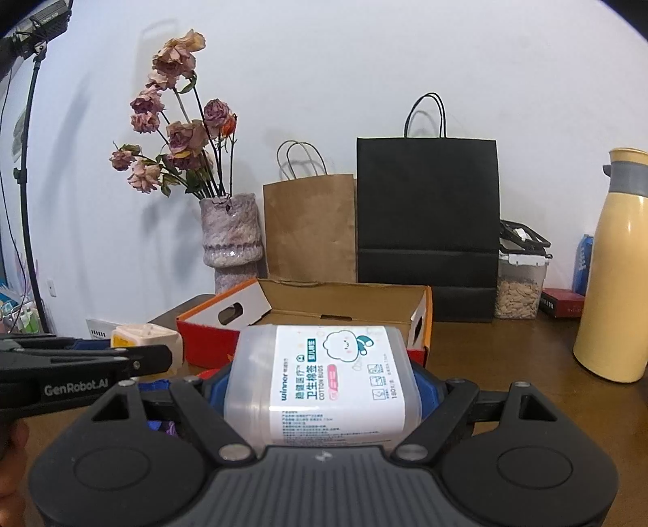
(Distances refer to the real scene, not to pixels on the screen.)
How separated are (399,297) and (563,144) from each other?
1.717ft

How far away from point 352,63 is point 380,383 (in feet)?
2.213

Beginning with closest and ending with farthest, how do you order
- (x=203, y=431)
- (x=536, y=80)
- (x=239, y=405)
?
(x=203, y=431)
(x=239, y=405)
(x=536, y=80)

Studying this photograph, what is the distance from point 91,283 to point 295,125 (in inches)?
40.10

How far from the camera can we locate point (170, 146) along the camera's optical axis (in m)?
0.454

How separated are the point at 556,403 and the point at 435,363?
179 millimetres

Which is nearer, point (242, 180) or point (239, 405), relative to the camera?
point (239, 405)

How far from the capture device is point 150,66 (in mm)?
622

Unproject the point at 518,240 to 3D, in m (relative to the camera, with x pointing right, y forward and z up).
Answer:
(0.335, 0.441, 0.092)

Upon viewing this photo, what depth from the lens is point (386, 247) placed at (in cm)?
51.7

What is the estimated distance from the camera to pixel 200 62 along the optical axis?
591mm

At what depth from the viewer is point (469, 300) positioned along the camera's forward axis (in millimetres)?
496

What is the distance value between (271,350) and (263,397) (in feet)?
0.081

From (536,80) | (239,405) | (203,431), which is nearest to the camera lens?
(203,431)

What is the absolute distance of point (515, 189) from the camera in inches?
20.31

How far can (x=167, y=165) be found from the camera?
570 millimetres

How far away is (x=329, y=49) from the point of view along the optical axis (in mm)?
518

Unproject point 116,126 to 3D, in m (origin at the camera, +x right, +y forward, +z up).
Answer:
(-0.709, 0.716, 0.563)

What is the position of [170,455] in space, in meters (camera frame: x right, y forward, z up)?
(-0.033, 0.050, -0.034)

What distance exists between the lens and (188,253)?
772 millimetres

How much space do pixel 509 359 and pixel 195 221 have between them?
0.768 m

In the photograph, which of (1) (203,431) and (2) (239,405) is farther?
(2) (239,405)

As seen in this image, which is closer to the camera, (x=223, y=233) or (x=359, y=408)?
(x=359, y=408)
